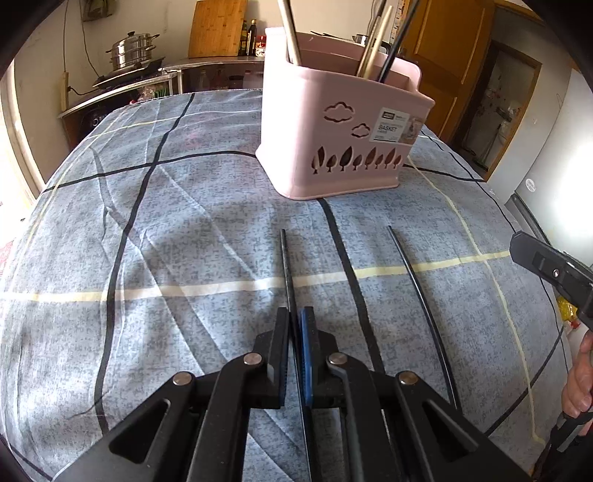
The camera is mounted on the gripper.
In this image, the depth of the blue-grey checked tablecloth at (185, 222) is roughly 15.3 cm.
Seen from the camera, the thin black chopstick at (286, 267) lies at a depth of 14.5 cm.
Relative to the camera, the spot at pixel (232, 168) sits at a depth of 20.0 cm.
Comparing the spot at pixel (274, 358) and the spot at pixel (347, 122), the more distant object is the spot at pixel (347, 122).
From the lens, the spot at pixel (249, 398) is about 6.5 cm away.
